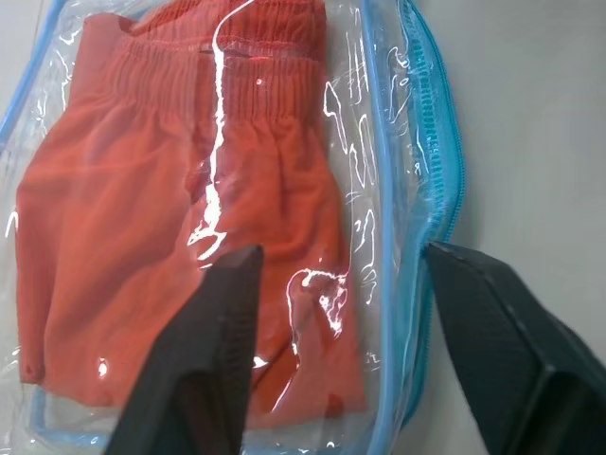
Does pixel (509, 286) appear closer to the camera than pixel (498, 232) in this picture? Return JSON. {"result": true}
What's the distance to pixel (277, 104) from the camera position in cm? Return JSON. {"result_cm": 14.9}
From this vantage point, how far off is pixel (216, 121) in cm? Return JSON. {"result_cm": 14.9}
Find the distance between pixel (238, 156) and the camera. In cm, please. Return JSON. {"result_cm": 14.2}
Need depth of pixel (59, 256) from the camera. In cm, please. Return JSON. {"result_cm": 15.2}
What is the depth value of pixel (157, 224) in cm? Return JSON. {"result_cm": 14.4}
What is the distance between pixel (157, 224) and pixel (238, 156), measured point to point in cm? Return JSON. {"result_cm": 4.0}
